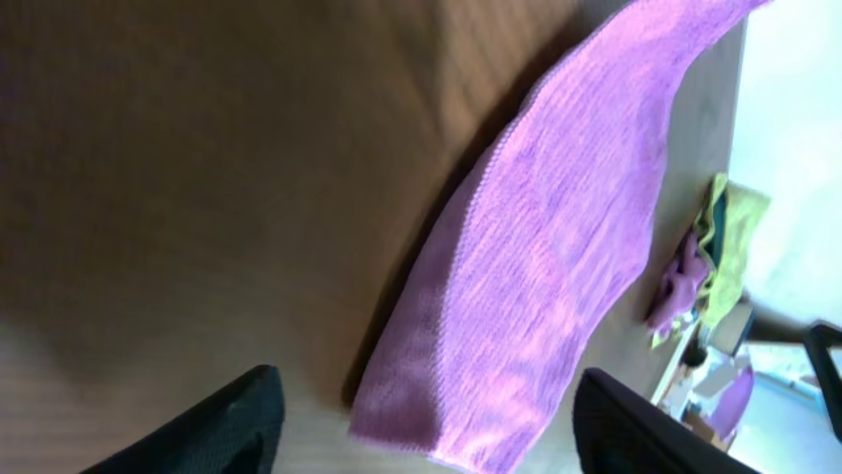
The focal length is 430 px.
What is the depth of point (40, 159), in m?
0.08
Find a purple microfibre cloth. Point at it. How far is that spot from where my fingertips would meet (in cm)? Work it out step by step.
Where the fingertips would meet: at (420, 389), depth ≈ 9.5 cm
Purple microfibre cloth: at (688, 269), depth ≈ 59.3 cm
Ahead = object depth - fingertip depth = 59.3 - 9.5 = 49.8 cm
Right of the fingertips ≈ 37.1 cm
Down from the fingertips ≈ 1.0 cm
Distance = sqrt(ahead^2 + right^2 + down^2) = sqrt(49.8^2 + 37.1^2 + 1.0^2) = 62.1 cm
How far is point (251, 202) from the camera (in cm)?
11.9
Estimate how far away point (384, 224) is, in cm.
16.1
